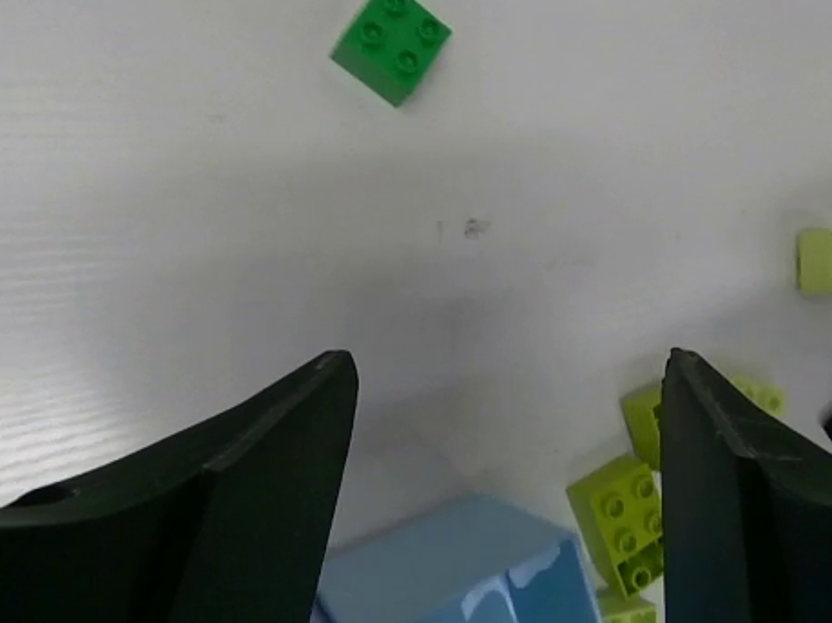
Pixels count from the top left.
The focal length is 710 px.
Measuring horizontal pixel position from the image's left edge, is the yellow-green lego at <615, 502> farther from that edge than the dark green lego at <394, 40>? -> yes
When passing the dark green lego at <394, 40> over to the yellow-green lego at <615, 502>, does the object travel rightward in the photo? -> yes
